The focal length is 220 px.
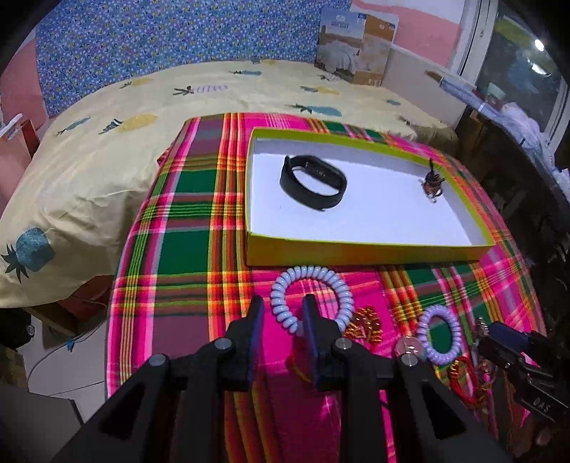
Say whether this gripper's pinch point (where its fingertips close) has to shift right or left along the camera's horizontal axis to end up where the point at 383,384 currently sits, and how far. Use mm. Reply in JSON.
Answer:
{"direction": "right", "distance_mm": 38}

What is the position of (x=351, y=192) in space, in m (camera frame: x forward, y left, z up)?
(0.212, -0.072, 0.053)

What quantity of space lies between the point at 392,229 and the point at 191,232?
0.583 ft

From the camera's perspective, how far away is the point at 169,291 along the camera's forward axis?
0.13 m

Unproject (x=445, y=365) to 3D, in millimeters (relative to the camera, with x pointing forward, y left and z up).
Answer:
(118, -130, -97)

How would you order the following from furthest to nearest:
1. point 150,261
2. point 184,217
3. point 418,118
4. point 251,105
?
point 418,118, point 251,105, point 184,217, point 150,261

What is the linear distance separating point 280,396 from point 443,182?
33.3cm

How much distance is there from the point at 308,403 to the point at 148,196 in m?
0.21

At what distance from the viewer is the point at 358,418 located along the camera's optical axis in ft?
0.14

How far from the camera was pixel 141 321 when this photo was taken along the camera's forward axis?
0.368 feet

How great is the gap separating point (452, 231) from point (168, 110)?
677 mm

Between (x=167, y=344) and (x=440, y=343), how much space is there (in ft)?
0.65

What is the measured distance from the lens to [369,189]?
22.1 centimetres

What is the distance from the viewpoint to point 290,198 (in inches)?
7.61

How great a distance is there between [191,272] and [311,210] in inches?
4.32

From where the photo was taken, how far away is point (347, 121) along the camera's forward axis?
52.8 cm

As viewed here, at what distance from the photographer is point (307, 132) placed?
0.22 meters

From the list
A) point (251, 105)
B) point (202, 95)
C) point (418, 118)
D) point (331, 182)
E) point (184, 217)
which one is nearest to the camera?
point (184, 217)

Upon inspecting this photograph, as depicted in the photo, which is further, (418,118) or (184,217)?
(418,118)

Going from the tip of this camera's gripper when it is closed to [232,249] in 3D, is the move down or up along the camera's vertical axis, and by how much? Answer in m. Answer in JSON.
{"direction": "up", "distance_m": 0.031}

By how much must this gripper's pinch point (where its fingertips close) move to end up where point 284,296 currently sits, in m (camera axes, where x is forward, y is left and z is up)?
(0.009, -0.002, 0.001)

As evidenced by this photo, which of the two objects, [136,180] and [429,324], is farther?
[136,180]

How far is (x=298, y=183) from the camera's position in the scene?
18.5 centimetres

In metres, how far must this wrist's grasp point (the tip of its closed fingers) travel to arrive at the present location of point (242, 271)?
0.04

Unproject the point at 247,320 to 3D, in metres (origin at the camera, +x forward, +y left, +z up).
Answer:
(0.097, 0.016, -0.035)

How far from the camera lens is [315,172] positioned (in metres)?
0.21

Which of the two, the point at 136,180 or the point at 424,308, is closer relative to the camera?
the point at 424,308
